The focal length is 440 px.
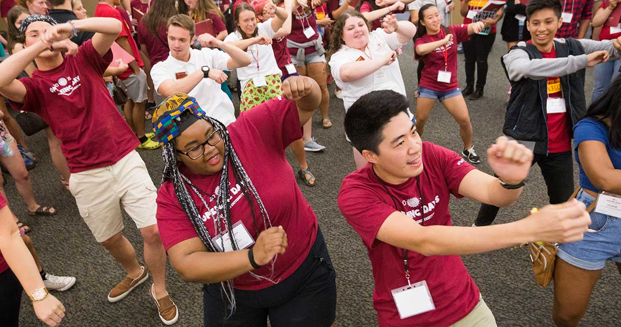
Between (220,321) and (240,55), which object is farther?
(240,55)

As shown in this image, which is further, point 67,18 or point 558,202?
point 67,18

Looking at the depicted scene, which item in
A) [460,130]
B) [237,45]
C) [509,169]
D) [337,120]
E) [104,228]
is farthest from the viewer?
[337,120]

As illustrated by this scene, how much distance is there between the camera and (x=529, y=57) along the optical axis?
2.60m

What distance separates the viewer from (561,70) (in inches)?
97.4

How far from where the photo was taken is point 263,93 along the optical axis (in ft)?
12.9

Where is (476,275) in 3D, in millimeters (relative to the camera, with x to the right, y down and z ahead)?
(1065, 719, 2830)

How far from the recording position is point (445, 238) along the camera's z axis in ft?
4.21

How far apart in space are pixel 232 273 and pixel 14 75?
1567 mm

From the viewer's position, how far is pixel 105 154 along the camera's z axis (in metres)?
2.53

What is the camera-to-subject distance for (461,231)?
49.9 inches

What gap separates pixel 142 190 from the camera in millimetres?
2639

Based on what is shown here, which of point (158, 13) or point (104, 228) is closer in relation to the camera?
point (104, 228)

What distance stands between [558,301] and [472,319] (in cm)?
81

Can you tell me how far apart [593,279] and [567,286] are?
0.11 m

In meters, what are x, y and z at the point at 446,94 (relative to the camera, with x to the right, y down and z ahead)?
(1.24, -0.63, 3.98)

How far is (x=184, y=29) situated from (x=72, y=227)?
203cm

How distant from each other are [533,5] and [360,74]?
1123mm

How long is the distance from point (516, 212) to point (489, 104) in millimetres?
2557

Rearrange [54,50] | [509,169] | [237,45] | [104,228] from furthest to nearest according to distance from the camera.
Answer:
[237,45], [104,228], [54,50], [509,169]

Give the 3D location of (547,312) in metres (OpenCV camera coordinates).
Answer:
(1.36, 0.85, 2.52)

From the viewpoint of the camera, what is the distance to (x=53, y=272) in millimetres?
3286

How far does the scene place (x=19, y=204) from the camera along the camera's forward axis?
428cm
